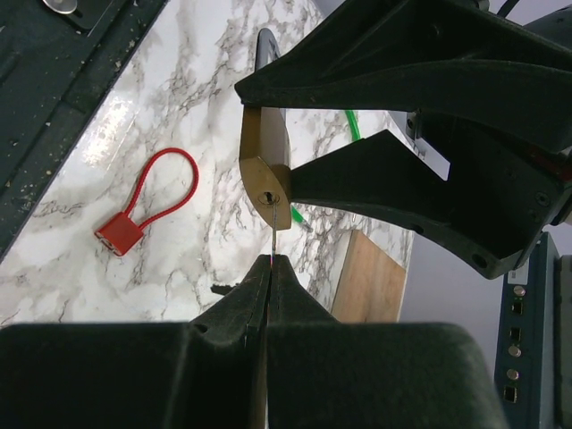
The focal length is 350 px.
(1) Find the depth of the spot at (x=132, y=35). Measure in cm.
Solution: ~37.8 centimeters.
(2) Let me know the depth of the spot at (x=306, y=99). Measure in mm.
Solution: ~137 millimeters.
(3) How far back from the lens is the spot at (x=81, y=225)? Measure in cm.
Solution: ~33.2 centimeters.
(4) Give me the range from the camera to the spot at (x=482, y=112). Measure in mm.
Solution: ~108 millimeters.
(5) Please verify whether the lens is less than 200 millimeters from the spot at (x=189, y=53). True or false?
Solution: False.
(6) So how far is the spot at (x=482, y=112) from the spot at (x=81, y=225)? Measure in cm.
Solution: ~34.3 centimeters.
